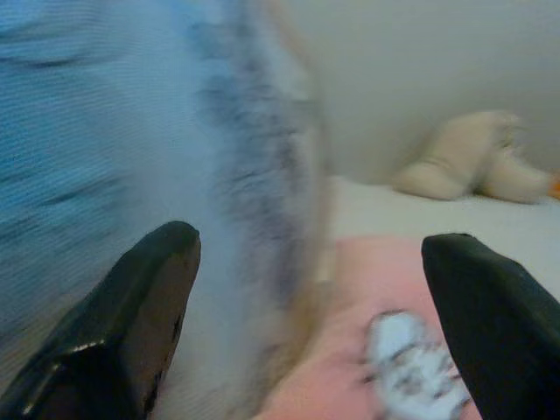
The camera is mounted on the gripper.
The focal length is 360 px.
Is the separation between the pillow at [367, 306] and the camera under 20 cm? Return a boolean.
False
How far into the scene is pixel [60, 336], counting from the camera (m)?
0.059 m from the camera.
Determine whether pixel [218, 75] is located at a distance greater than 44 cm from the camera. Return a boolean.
False
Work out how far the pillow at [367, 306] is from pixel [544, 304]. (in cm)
Best guess: 26.7 cm.
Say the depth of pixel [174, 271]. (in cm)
Pixel [174, 271] sits about 8.1 cm away.
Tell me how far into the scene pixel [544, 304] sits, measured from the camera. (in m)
I'd say 0.063 m.
